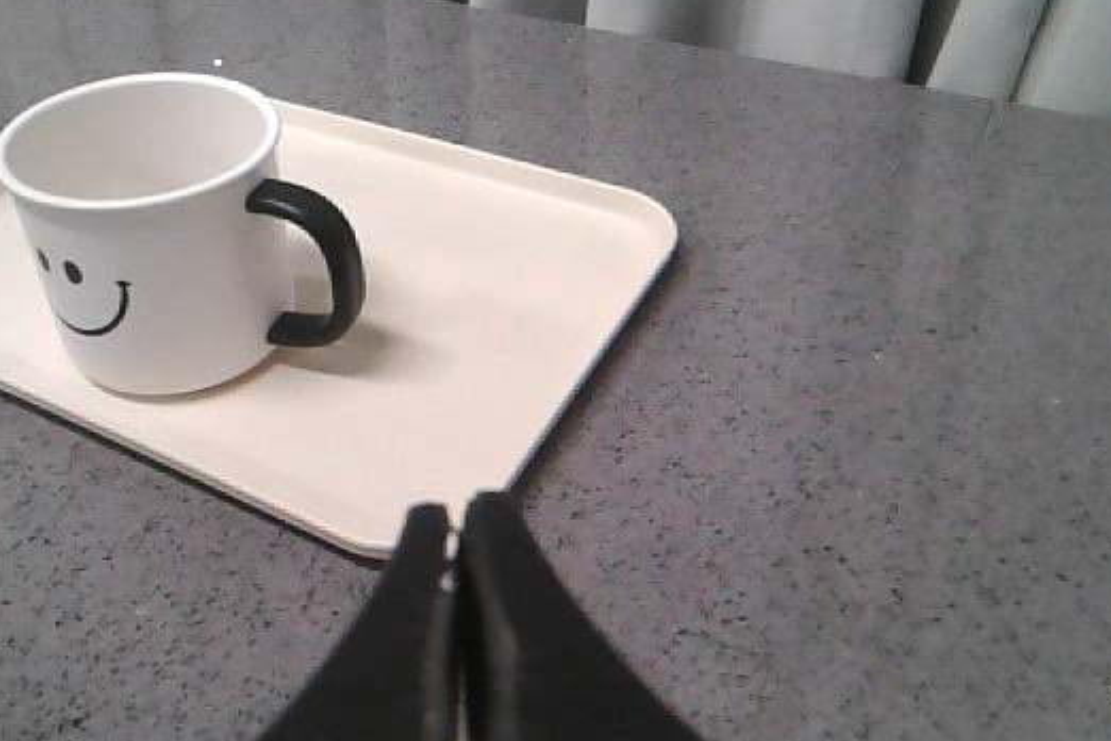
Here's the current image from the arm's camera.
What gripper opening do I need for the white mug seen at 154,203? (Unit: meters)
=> roughly 0.089 meters
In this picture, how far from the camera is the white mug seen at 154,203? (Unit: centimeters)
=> roughly 32.1 centimeters
